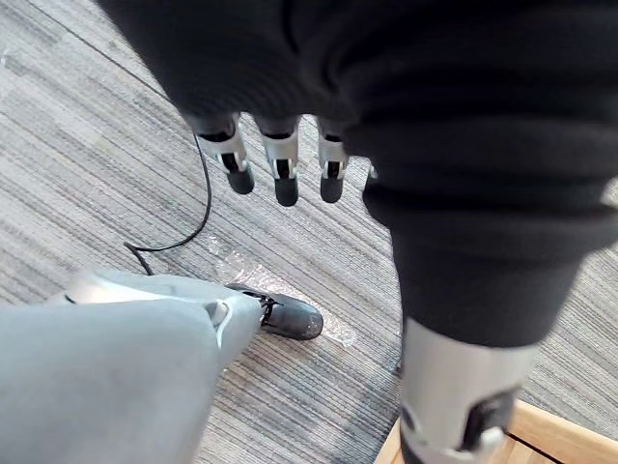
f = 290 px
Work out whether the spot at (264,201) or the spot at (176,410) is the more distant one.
The spot at (264,201).
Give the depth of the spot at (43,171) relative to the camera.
About 0.49 m.
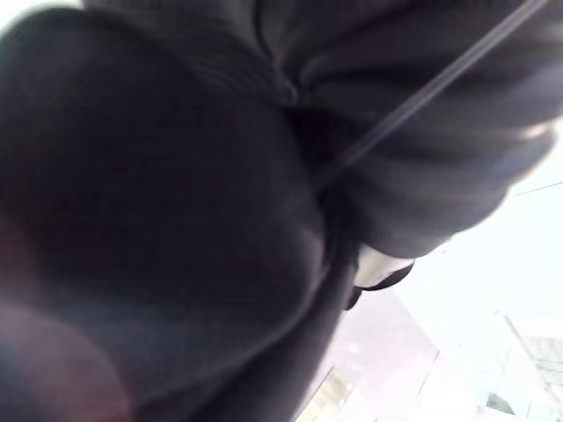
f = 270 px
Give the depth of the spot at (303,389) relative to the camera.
About 0.06 m.
